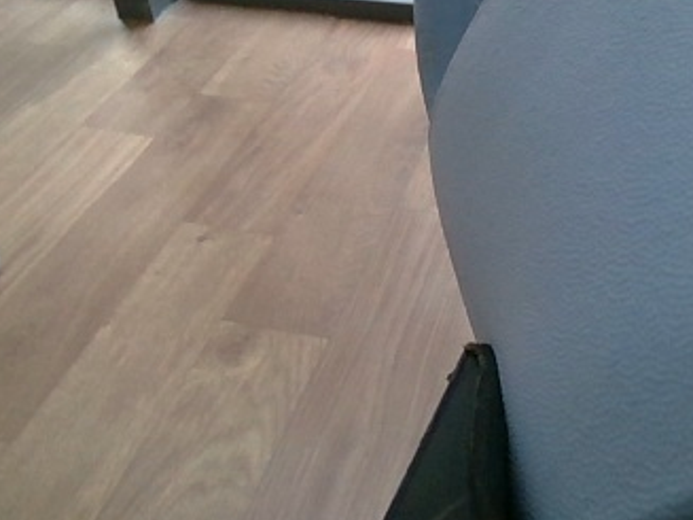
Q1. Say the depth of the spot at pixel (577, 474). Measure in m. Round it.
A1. Close to 0.07 metres.

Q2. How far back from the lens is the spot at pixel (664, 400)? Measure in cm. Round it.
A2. Roughly 6 centimetres from the viewpoint.

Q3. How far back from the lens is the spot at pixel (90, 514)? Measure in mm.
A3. The camera is 665 millimetres from the spot at pixel (90, 514).

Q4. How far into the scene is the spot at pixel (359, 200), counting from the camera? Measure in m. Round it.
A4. Close to 0.90 metres.

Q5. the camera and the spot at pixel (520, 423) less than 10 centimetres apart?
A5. Yes

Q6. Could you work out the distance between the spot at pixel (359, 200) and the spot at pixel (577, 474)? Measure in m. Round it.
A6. I'd say 0.84 metres.

